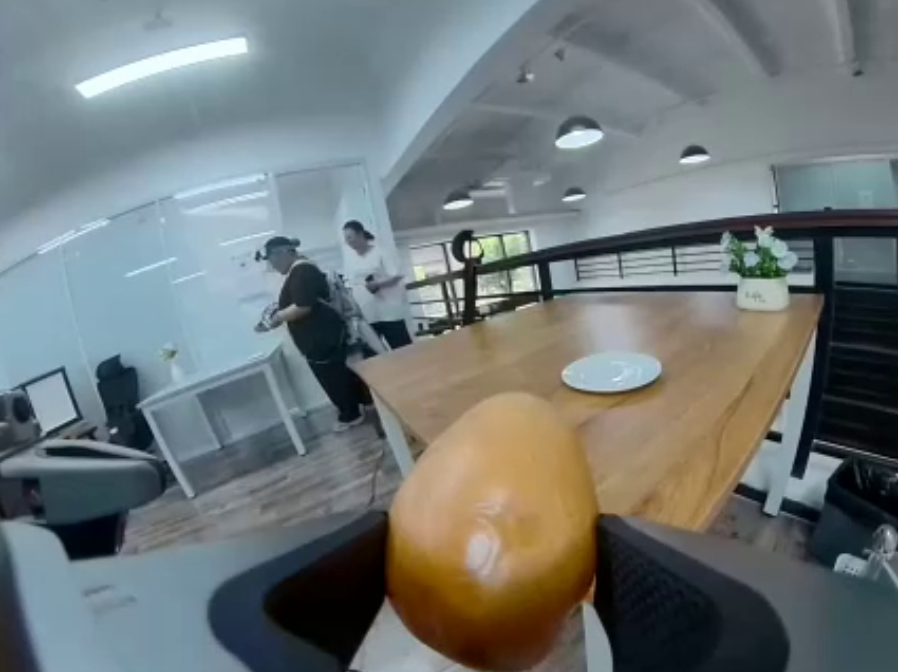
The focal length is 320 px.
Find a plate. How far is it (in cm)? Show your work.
Pixel: (611, 375)
Endpoints: (563, 372), (662, 372)
Span in pixels = 662 − 563 = 99 px
Actual span ≈ 15.6 cm
Distance from the camera = focal length × actual span / span in pixels = 320 × 15.6 / 99 = 50.4 cm
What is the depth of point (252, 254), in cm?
261.6
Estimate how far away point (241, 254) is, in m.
2.564
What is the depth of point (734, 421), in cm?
30.0
